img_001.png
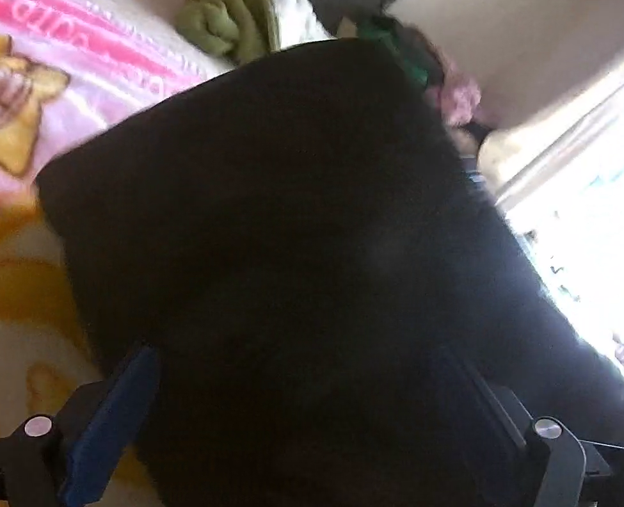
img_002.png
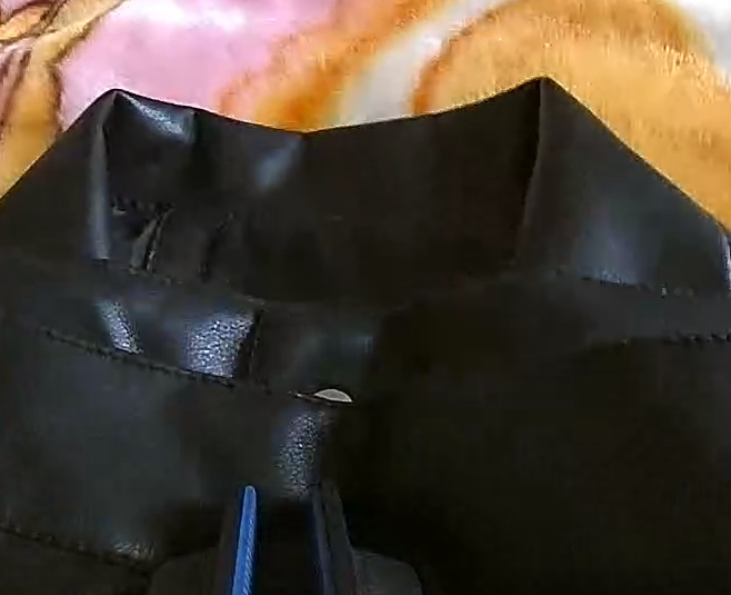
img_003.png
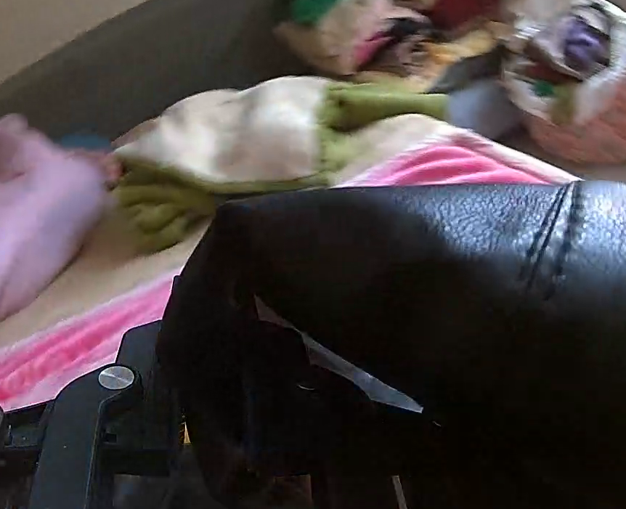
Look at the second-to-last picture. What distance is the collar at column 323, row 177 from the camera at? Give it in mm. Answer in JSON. {"result_mm": 175}
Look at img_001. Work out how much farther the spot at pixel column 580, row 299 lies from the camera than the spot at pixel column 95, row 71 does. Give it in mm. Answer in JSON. {"result_mm": 1258}
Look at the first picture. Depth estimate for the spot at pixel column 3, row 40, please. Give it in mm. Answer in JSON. {"result_mm": 255}
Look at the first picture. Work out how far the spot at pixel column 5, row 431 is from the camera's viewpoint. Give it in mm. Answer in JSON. {"result_mm": 133}
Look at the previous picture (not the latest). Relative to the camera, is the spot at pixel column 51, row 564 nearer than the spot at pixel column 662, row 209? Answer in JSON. {"result": true}
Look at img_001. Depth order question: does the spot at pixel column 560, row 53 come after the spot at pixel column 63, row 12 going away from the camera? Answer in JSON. {"result": true}
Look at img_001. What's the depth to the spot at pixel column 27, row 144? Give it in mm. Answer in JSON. {"result_mm": 240}
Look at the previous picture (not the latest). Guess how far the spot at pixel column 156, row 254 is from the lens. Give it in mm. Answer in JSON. {"result_mm": 169}
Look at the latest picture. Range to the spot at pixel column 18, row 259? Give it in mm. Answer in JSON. {"result_mm": 856}
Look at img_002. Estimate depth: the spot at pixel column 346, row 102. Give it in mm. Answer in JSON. {"result_mm": 197}
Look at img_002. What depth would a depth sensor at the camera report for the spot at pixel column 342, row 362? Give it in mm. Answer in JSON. {"result_mm": 130}
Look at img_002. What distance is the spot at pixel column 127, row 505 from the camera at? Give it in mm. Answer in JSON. {"result_mm": 111}
